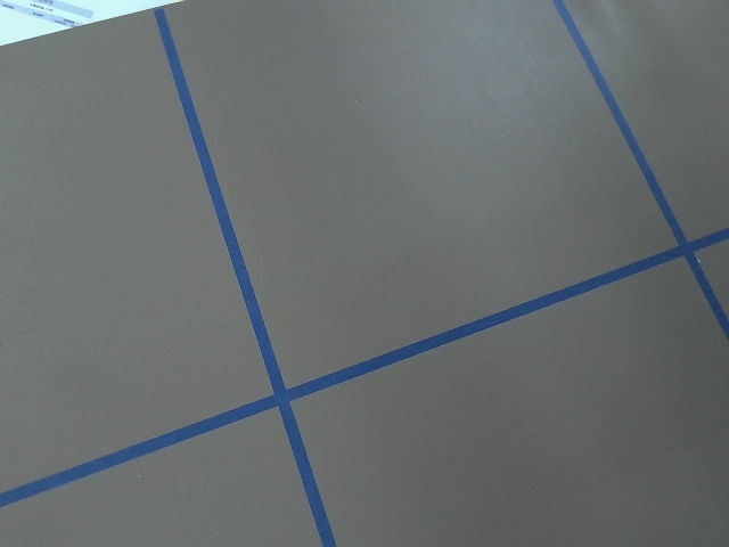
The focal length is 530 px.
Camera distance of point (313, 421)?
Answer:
Maybe 44 cm.
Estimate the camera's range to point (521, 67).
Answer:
I'd estimate 54 cm.
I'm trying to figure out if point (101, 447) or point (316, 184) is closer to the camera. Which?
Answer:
Should be point (101, 447).
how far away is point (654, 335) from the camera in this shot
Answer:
Somewhere near 48 cm.
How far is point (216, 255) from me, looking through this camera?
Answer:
47 cm, roughly.
